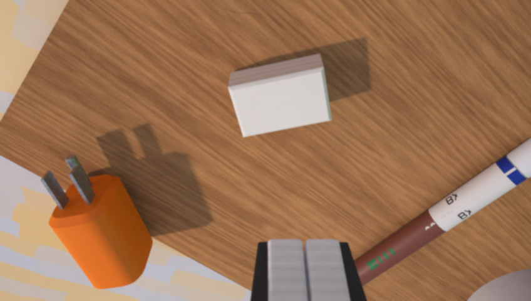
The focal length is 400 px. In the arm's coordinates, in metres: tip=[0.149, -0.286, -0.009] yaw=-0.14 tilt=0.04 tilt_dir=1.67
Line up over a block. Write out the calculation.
Block: at (280, 95)
Where the gripper would land: (290, 119)
Offset right in the picture ≈ -0.005 m
Offset up in the picture ≈ 0.010 m
Picture right, in the arm's axes = (cos(yaw), sin(yaw)) = (cos(-0.14), sin(-0.14)) = (0.990, -0.140)
Picture up, in the arm's axes = (-sin(yaw), cos(yaw)) = (0.140, 0.990)
Move = offset right * picture right + offset up * picture up = -0.005 * (0.990, -0.140) + 0.010 * (0.140, 0.990) = (-0.004, 0.011) m
New position = tip + move = (0.149, -0.286) + (-0.004, 0.011) = (0.145, -0.275) m
Distance to move = sqrt((-0.004)^2 + 0.011^2) = 0.012 m
Lined up to begin with (within 0.02 m)? 0.012 < 0.02, so yes
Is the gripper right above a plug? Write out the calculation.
Plug: at (99, 226)
Where the gripper would land: (290, 119)
Offset right in the picture ≈ -0.080 m
Offset up in the picture ≈ -0.045 m
Picture right, in the arm's axes = (cos(yaw), sin(yaw)) = (cos(-0.14), sin(-0.14)) = (0.990, -0.140)
Picture up, in the arm's axes = (-sin(yaw), cos(yaw)) = (0.140, 0.990)
Move = offset right * picture right + offset up * picture up = -0.080 * (0.990, -0.140) + (-0.045) * (0.140, 0.990) = (-0.086, -0.033) m
New position = tip + move = (0.149, -0.286) + (-0.086, -0.033) = (0.063, -0.319) m
Distance to move = sqrt((-0.086)^2 + (-0.033)^2) = 0.092 m
Lined up (within 0.02 m)? 0.092 >= 0.02, so no
